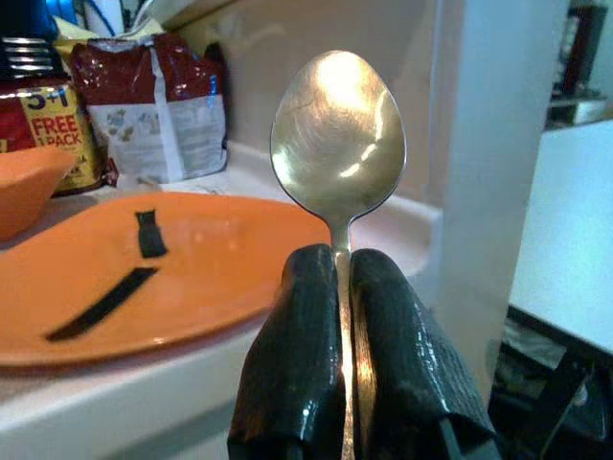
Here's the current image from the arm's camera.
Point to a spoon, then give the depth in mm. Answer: (338, 128), 122 mm
